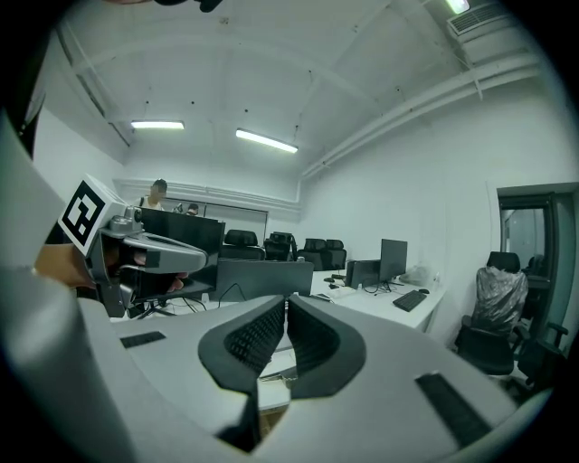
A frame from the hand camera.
the spot at (198, 253) vs the spot at (337, 165) nearer ... The spot at (198, 253)
the spot at (184, 183) observed depth ... 2.6 meters
the spot at (396, 127) range from camera ... 1.6 meters
the spot at (173, 187) distance from lens ... 2.6 meters
3D distance between the spot at (173, 187) and the spot at (337, 165) ... 4.0 meters
measured distance the spot at (198, 253) to the spot at (184, 183) ... 3.6 meters
depth of the spot at (204, 200) ... 3.4 meters
Euclidean distance the spot at (204, 200) to the spot at (215, 181) ... 0.6 meters
